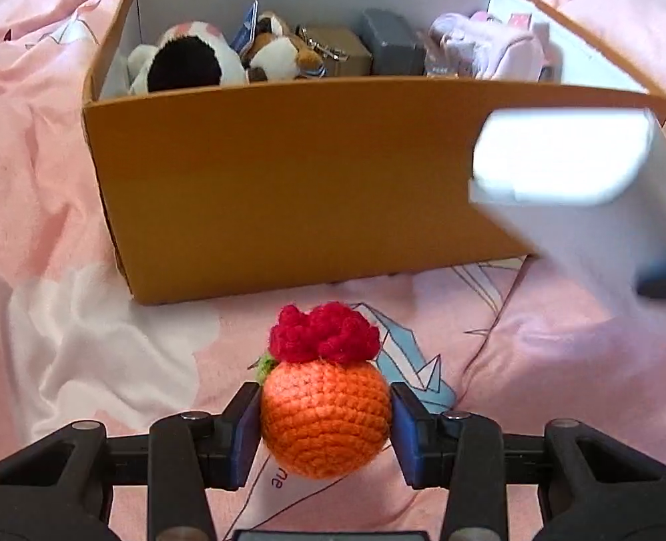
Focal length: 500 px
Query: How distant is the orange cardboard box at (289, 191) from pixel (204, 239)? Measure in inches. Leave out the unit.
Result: 1.7
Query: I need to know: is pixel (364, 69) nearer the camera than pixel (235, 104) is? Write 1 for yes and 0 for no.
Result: 0
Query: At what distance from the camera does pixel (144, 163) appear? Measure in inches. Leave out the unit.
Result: 7.0
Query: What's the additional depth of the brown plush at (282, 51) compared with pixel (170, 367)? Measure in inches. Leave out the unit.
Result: 3.0
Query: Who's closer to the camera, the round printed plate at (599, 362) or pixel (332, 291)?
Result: no round printed plate in view
